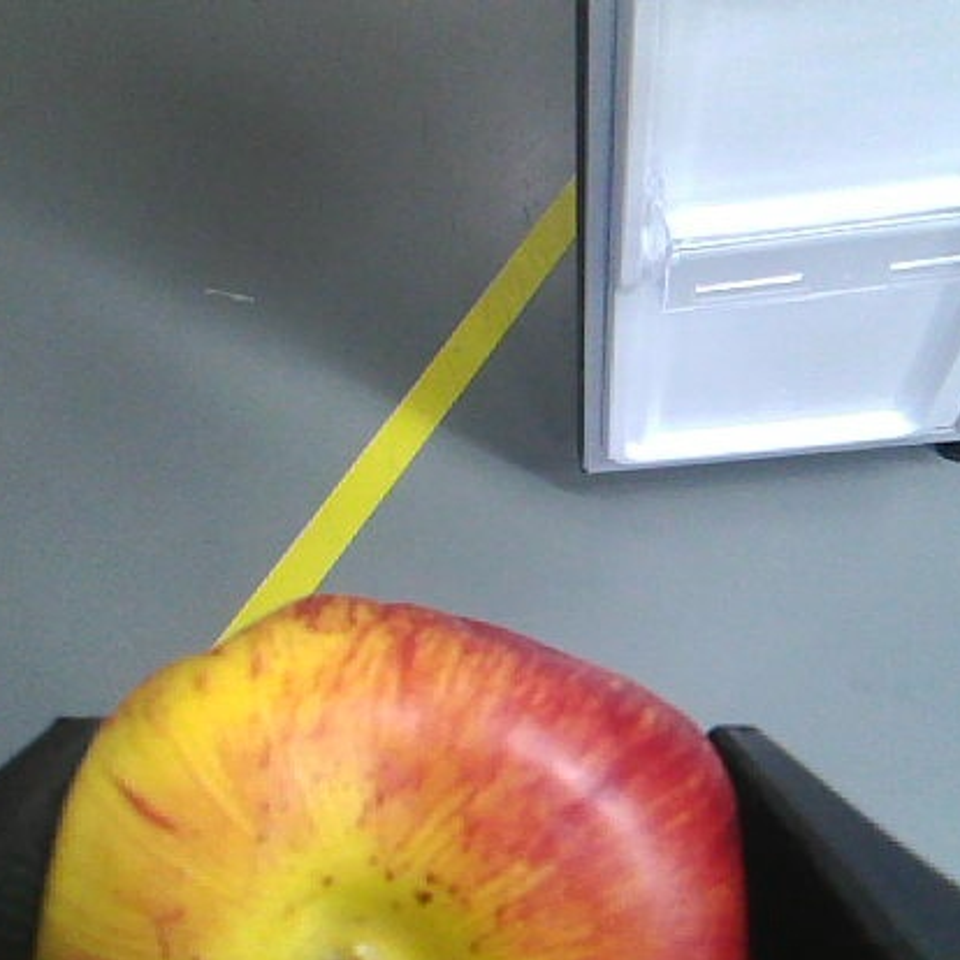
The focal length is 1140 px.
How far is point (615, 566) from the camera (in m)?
1.20
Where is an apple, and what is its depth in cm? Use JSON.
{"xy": [397, 859], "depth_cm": 9.6}
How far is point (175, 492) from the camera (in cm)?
132.0
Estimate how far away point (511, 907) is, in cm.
9.5
